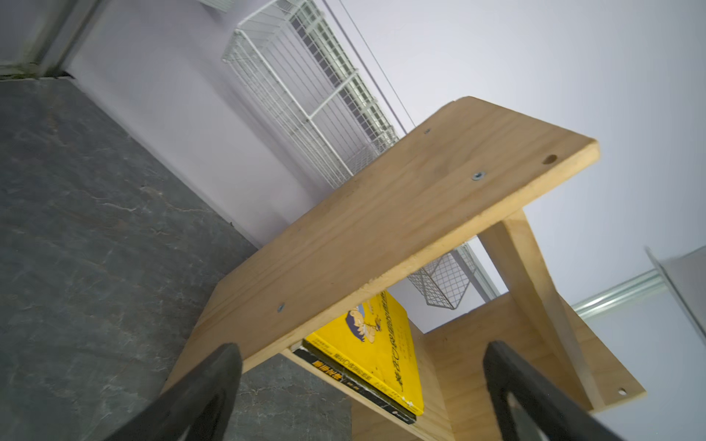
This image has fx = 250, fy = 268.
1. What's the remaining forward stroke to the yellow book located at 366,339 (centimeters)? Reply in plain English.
In the pointing direction, the distance still to close between the jaws and the yellow book located at 366,339 is 13.9 centimeters.
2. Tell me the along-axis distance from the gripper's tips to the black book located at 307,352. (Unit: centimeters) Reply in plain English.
The fingertips would come level with the black book located at 307,352 after a forward move of 8.9 centimeters.
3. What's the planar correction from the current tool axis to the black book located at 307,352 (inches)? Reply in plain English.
The in-plane displacement from the gripper axis to the black book located at 307,352 amounts to 1.7 inches left and 4.6 inches down.
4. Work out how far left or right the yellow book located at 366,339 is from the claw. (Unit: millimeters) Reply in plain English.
The horizontal offset in the image from the tool tip to the yellow book located at 366,339 is 13 millimeters right.
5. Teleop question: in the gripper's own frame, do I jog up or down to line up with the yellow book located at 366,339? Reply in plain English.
To aim directly at the yellow book located at 366,339, the end effector must shift, in its own frame, down.
